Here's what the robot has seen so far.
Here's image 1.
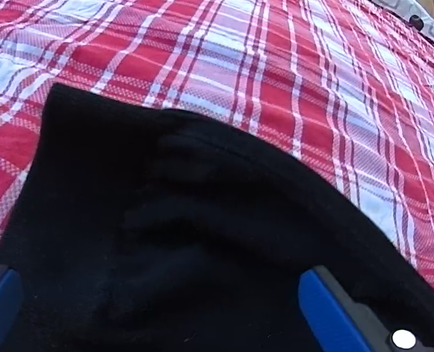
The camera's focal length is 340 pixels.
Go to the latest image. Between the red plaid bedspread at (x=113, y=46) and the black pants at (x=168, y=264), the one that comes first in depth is the black pants.
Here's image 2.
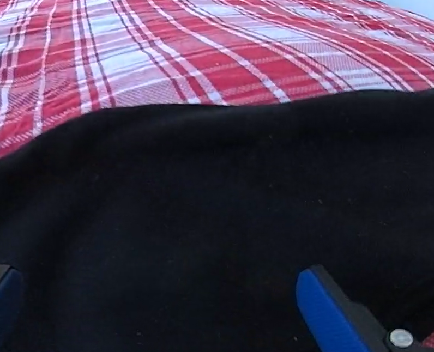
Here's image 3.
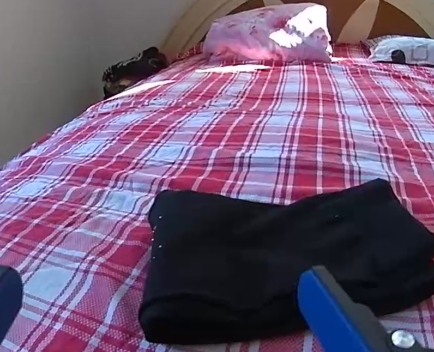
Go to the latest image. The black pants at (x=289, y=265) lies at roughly 272mm from the camera.
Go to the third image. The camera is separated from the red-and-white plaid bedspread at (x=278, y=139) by 568mm.
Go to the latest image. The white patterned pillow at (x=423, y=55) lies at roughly 1248mm from the camera.
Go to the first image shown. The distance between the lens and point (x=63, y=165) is 162mm.
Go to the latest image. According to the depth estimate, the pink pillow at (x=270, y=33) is 1277mm from the camera.
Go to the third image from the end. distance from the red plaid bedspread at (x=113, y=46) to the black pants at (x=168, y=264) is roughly 218mm
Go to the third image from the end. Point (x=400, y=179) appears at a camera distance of 307mm.
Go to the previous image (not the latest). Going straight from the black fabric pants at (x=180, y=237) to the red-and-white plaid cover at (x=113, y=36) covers 311mm.
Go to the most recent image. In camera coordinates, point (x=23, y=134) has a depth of 1464mm.
